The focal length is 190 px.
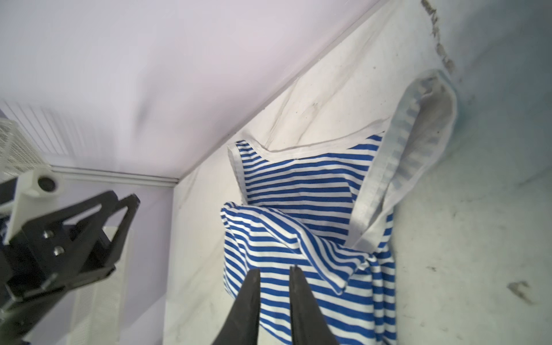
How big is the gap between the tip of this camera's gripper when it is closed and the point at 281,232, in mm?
73

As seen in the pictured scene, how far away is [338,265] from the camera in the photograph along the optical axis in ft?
0.45

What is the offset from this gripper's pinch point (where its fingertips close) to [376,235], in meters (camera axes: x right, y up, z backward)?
(0.078, 0.003, -0.051)

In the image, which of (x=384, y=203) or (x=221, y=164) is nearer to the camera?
(x=384, y=203)

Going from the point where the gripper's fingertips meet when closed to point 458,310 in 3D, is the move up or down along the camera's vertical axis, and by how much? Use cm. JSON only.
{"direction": "down", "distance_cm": 3.1}

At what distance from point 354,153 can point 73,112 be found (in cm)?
48.7

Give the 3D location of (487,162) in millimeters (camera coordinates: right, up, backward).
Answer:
(131, 4, -118)

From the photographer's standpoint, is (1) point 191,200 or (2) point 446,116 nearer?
(2) point 446,116

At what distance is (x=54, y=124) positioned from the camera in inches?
15.21

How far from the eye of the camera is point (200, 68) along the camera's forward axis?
286mm

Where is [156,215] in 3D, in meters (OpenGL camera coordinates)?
(-0.440, -0.163, -0.734)

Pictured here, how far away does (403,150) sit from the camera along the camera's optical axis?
0.458 feet

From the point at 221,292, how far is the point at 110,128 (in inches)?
15.53

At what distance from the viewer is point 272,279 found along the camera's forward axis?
18.8 cm

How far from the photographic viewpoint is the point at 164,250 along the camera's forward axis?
717 millimetres

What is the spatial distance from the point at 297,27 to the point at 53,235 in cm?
34.0

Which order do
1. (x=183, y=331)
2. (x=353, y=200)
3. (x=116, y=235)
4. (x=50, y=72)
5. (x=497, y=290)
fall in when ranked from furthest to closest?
1. (x=183, y=331)
2. (x=50, y=72)
3. (x=116, y=235)
4. (x=353, y=200)
5. (x=497, y=290)

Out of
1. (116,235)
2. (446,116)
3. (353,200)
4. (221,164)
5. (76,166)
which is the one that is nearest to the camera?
(446,116)

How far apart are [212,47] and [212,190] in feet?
0.94

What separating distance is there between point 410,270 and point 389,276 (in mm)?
15

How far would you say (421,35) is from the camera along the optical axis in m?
0.15

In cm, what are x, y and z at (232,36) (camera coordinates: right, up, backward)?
(-5.1, 15.6, -24.4)

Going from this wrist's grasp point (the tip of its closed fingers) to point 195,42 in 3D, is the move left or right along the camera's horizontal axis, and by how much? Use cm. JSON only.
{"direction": "left", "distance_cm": 9.9}

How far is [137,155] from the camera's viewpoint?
0.56m

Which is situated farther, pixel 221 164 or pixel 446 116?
pixel 221 164

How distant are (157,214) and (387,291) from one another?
31.20 inches

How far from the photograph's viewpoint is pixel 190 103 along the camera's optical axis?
0.36 metres
